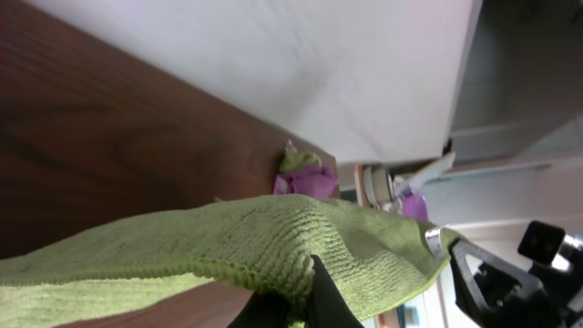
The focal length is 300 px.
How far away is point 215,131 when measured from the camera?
1.414ft

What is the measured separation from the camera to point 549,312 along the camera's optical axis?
25.4 cm

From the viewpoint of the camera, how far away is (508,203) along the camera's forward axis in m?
2.66

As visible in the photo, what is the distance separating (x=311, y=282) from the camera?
0.07 metres

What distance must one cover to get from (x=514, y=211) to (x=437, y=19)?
9.742ft

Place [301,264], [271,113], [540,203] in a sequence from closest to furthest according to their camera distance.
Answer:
[301,264] < [271,113] < [540,203]

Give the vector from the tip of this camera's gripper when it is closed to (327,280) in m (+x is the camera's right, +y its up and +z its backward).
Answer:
(0.009, 0.005, 0.021)

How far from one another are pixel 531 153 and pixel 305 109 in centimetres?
199.2

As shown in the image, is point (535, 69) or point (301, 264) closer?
point (301, 264)

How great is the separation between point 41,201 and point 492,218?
10.673ft

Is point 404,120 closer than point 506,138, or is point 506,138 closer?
point 404,120

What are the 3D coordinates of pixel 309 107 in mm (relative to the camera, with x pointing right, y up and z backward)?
(31, 114, -601)

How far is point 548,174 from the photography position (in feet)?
8.32

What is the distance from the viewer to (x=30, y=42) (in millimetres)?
231

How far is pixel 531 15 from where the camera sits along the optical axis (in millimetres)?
1770

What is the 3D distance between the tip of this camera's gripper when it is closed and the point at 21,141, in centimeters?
23.8

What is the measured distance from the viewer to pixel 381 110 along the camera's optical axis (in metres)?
0.69

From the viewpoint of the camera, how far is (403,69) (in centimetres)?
51.0

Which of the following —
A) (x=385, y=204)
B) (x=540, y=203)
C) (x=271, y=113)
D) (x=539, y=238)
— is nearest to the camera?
(x=539, y=238)

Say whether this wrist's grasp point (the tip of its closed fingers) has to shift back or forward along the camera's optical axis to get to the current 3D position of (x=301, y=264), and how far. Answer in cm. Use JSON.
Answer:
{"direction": "back", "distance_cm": 1.7}

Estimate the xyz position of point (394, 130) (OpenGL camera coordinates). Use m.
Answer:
(0.303, 0.101, -0.887)

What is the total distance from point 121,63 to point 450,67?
52.1 cm

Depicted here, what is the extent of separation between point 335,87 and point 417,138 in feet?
2.02

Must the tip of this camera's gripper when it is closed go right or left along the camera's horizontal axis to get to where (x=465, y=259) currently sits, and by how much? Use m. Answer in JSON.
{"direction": "right", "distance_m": 0.162}

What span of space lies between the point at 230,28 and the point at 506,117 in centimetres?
217.7

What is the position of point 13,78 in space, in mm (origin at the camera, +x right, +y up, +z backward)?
(-208, 63, -217)

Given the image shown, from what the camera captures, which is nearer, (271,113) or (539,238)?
(539,238)
